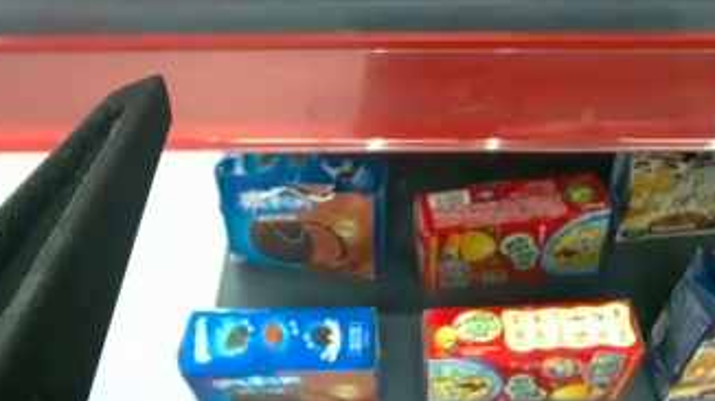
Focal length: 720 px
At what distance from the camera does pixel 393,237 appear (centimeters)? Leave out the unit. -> 65.1
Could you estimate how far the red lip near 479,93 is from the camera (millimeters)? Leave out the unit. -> 230
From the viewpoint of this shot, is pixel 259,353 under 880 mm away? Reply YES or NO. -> YES
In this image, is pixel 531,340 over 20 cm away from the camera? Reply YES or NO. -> YES
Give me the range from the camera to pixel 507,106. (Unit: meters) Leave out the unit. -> 0.232
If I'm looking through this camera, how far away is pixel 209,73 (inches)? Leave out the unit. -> 9.2
